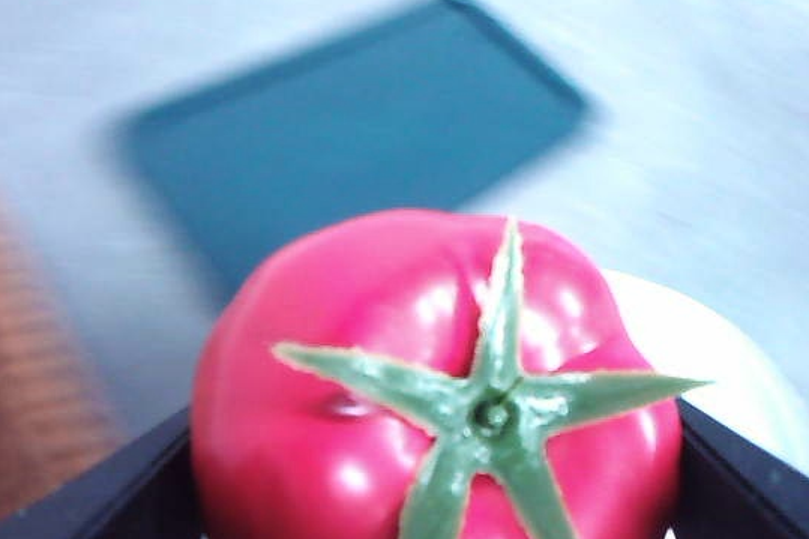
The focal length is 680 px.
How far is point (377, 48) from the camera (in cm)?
45.7
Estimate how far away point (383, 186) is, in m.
0.388
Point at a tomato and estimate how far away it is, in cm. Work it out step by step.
Position in the image: (433, 421)
Opposite edges: (192, 407), (674, 407)
Span in pixels = 674 − 192 = 482 px
True span ≈ 7.5 cm
Distance = focal length × true span ÷ span in pixels = 680 × 7.5 ÷ 482 = 10.6 cm
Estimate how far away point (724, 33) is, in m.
0.532
